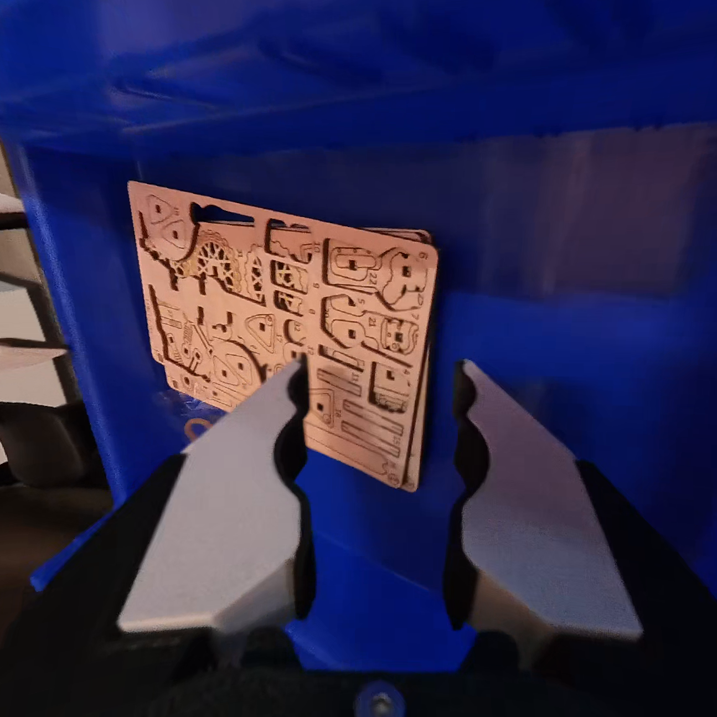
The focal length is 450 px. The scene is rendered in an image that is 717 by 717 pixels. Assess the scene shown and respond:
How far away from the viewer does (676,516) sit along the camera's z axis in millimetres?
121

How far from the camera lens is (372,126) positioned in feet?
0.432

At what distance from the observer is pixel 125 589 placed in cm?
6.5

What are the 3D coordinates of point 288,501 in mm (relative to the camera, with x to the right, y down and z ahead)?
(-12, 27, 80)

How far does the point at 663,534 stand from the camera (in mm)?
125

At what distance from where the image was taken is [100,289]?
24.0 cm

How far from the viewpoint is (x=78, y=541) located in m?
0.254

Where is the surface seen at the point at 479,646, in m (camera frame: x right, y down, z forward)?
(0.016, 0.039, 0.054)

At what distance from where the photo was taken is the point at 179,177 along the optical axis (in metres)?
0.216

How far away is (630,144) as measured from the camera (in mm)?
109

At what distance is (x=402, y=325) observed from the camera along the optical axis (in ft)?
0.490
